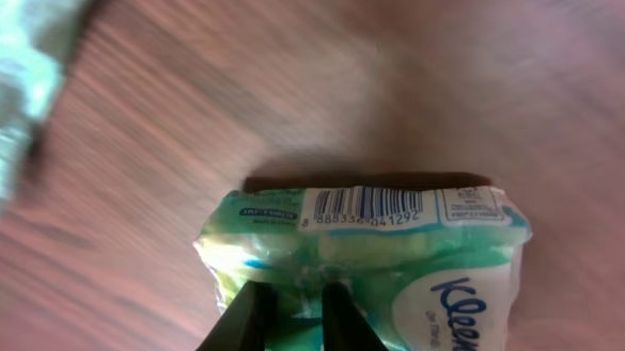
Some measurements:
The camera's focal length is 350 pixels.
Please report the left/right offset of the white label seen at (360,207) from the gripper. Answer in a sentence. Taken left-right from the claw, the white label seen at (360,207) is located 1.4 cm to the right.
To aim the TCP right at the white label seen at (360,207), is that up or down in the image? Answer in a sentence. Going by the hand-eye camera, the hand must shift toward the white label seen at (360,207) up.
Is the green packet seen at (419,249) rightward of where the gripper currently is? Yes.
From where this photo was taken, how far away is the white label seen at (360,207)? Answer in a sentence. The distance from the camera to the white label seen at (360,207) comes out to 8.6 cm.
